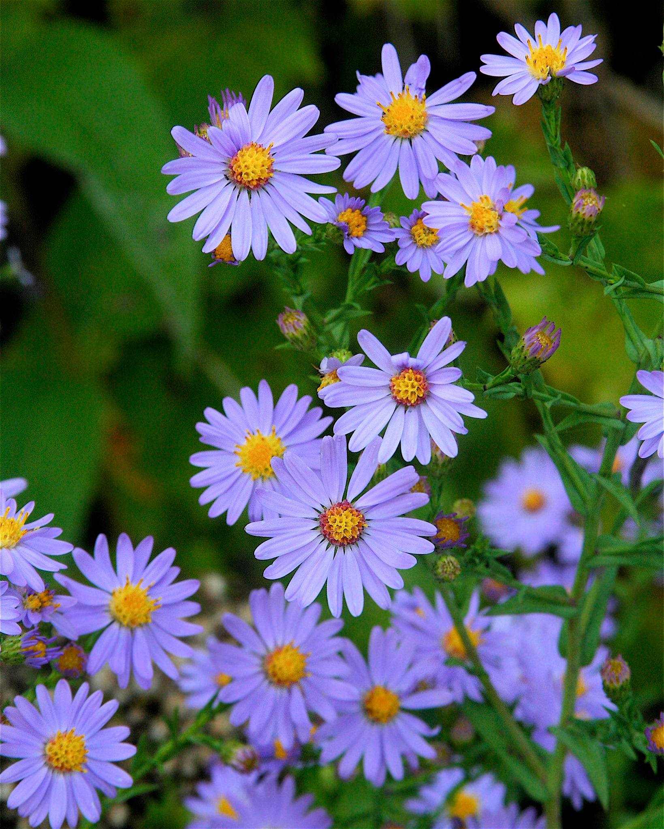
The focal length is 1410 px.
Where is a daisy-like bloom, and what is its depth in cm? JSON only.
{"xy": [342, 526], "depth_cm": 21.1}
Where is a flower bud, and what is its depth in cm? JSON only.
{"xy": [535, 347], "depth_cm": 21.4}
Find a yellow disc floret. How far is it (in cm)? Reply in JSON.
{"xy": [259, 453], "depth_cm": 23.0}
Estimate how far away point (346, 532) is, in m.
0.211
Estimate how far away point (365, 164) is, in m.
0.226
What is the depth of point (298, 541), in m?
0.211
